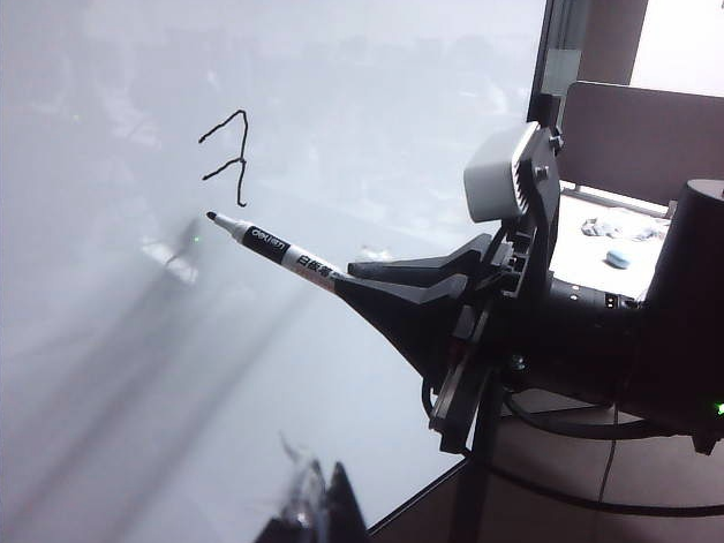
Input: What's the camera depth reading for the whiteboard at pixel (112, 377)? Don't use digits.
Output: thirty-three centimetres
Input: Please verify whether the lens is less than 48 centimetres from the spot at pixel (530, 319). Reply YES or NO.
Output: YES
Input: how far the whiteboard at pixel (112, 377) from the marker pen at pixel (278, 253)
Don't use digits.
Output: thirteen centimetres
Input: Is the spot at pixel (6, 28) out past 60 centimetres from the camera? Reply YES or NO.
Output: NO
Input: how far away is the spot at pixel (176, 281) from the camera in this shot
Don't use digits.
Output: thirty-four centimetres
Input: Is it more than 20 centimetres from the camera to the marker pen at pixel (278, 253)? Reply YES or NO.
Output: YES
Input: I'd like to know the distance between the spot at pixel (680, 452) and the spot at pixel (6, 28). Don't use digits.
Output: one hundred ninety-eight centimetres
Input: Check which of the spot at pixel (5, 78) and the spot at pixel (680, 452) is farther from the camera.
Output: the spot at pixel (680, 452)
